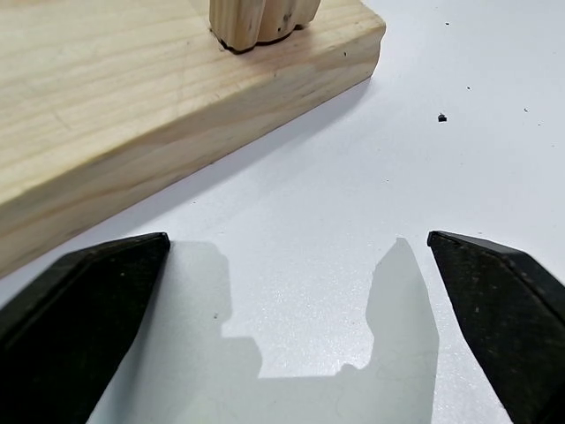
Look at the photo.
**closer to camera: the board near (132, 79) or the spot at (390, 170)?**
The board near (132, 79).

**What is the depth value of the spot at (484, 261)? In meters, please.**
Approx. 0.070m.

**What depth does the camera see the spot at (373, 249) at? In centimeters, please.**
Approx. 11.2cm.

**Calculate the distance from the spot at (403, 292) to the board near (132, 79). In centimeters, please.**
Approx. 12.9cm.

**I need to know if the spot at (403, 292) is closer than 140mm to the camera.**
Yes.

